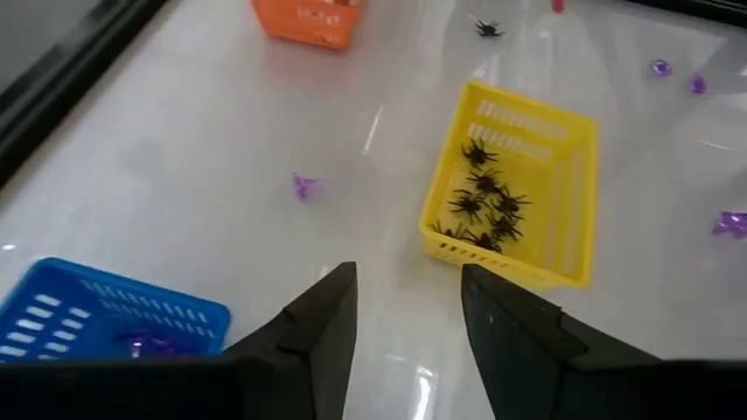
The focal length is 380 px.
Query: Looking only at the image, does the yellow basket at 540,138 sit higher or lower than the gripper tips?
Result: The yellow basket at 540,138 is higher in the image.
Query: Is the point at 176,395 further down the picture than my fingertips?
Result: Yes.
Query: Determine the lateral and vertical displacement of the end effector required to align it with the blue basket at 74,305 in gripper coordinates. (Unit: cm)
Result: Go 19.4 centimetres to the left and 7.4 centimetres down.
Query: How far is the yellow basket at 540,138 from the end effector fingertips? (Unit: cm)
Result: It measures 26.5 centimetres.
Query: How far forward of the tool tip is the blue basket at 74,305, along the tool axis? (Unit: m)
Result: 0.096 metres or so.
